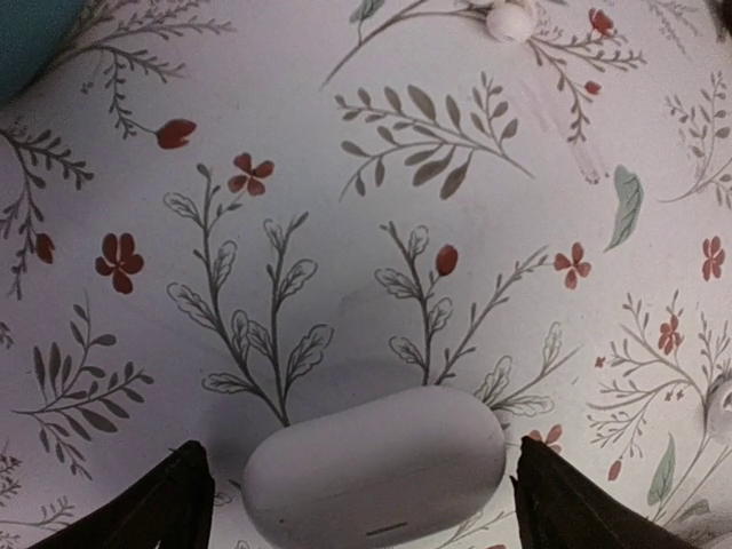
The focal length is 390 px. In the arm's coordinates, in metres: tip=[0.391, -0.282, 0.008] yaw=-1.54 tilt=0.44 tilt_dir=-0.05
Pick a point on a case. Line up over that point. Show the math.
Case: at (376, 468)
Spot straight below the gripper: (363, 466)
Gap right in the picture ≈ 0.002 m
Gap up in the picture ≈ 0.007 m
Picture right, in the arm's axes = (cos(yaw), sin(yaw)) = (cos(-1.54), sin(-1.54)) = (0.031, -1.000)
Picture up, in the arm's axes = (-sin(yaw), cos(yaw)) = (1.000, 0.031)
Move = gap right × picture right + gap up × picture up = 0.002 × (0.031, -1.000) + 0.007 × (1.000, 0.031) = (0.007, -0.002) m
Target = tip + move = (0.391, -0.282) + (0.007, -0.002) = (0.398, -0.284) m
Length of the move = √(0.007² + (-0.002)²) = 0.007 m
Already lined up (within 0.02 m)? 0.007 < 0.02, so yes
